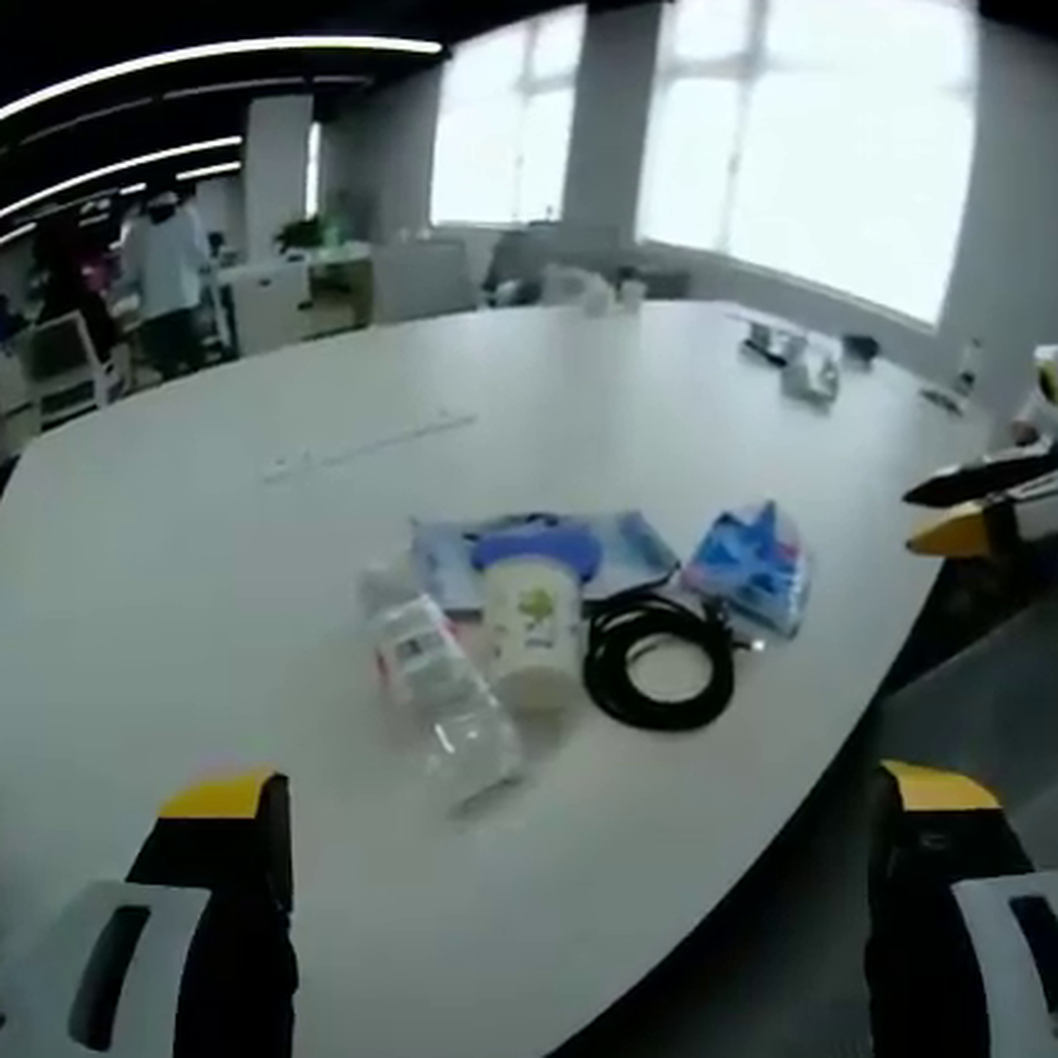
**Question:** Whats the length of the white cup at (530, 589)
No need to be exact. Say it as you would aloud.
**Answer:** Four inches

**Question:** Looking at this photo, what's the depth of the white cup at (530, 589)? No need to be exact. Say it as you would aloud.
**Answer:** Thirteen inches

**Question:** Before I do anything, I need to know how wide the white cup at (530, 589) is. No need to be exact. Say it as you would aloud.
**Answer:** Two inches

